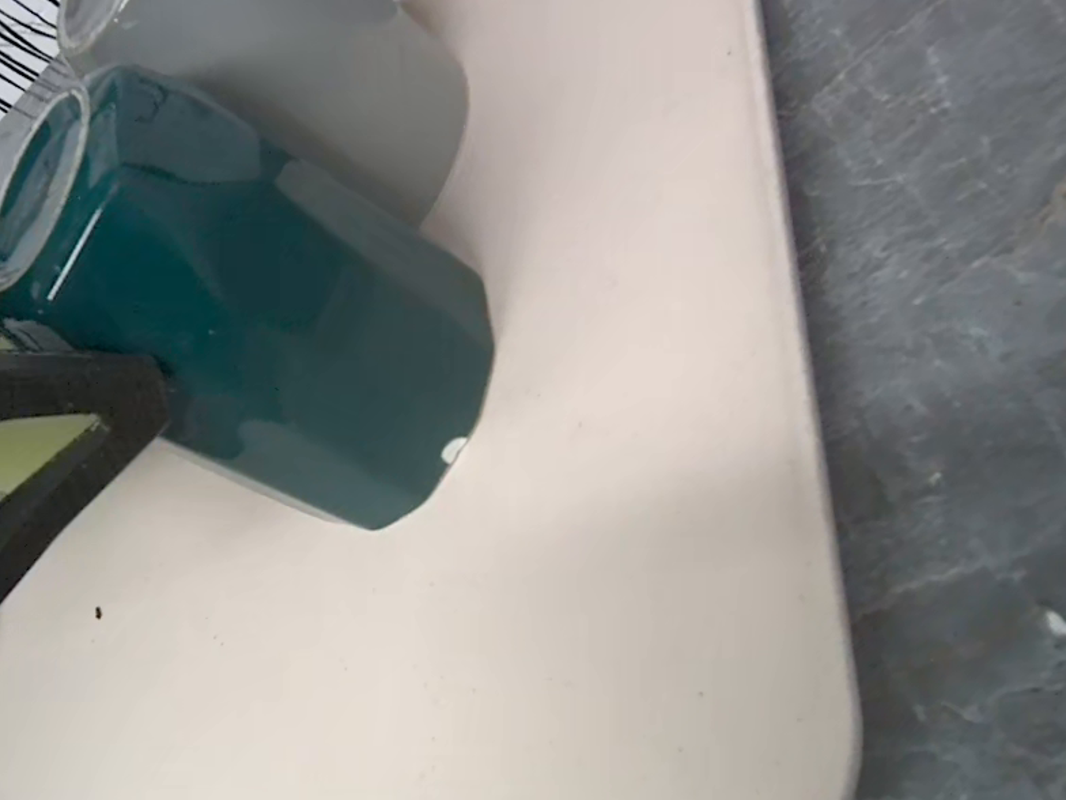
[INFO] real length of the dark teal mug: 124 millimetres
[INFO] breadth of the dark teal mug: 66 millimetres
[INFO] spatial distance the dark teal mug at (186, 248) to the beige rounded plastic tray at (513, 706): 122 millimetres
